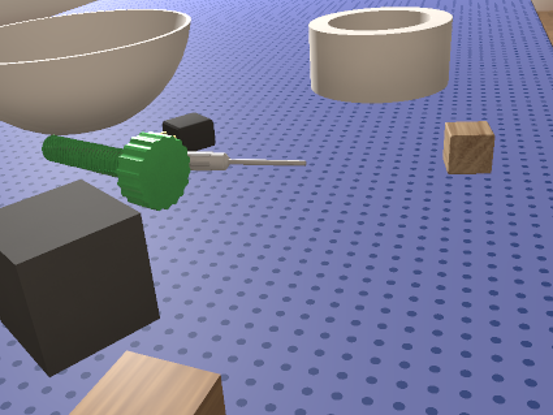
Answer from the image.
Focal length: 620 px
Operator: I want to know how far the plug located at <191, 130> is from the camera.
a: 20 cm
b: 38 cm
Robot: b
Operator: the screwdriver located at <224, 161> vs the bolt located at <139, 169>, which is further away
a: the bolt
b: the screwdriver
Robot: b
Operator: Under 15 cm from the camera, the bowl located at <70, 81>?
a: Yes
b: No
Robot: b
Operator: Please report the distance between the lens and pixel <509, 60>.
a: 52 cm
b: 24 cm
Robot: a
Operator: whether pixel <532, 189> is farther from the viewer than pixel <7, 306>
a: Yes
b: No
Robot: a
